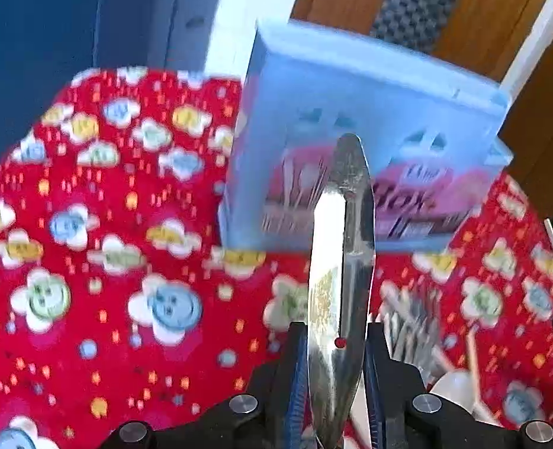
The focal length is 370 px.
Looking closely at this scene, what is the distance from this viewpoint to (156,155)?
30.0 cm

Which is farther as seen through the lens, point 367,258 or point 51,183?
point 51,183

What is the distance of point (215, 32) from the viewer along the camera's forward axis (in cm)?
132.4

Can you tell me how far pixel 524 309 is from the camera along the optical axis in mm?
245

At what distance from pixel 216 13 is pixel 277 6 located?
245mm

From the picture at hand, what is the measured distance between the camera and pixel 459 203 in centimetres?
24.2

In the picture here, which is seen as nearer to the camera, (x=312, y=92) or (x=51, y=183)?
(x=312, y=92)

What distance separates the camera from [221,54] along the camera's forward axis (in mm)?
1384

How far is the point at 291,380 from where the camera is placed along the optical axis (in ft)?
0.305

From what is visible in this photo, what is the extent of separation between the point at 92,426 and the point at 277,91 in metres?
0.180

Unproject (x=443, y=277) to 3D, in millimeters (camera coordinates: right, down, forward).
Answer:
(124, 40, 251)

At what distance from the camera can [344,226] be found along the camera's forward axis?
0.117m

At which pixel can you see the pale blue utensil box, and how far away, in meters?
[376,100], 0.168 meters

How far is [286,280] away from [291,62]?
122 millimetres

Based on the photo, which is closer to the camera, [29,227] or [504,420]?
[504,420]

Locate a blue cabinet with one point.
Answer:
(21, 12)

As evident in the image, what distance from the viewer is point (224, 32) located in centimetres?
131.6

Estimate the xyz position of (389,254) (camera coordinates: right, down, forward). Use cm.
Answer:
(8.1, 2.2, 25.3)

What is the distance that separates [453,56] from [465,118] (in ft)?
4.250
